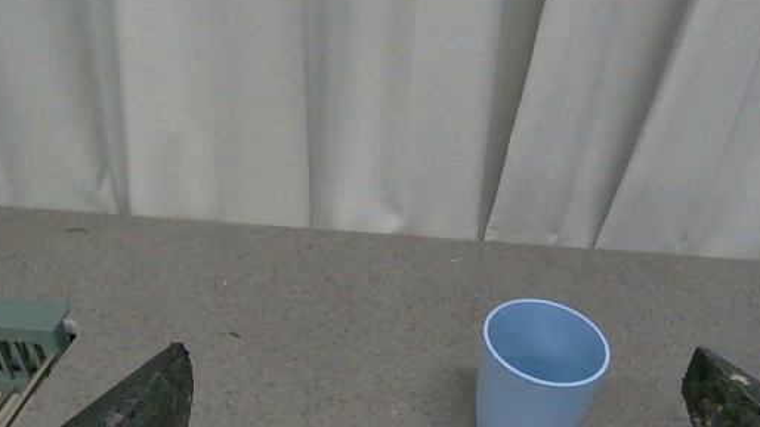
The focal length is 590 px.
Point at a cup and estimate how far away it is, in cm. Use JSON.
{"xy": [546, 353], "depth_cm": 41.8}
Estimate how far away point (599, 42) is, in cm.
54.0
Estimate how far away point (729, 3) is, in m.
0.512
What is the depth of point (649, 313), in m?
0.570
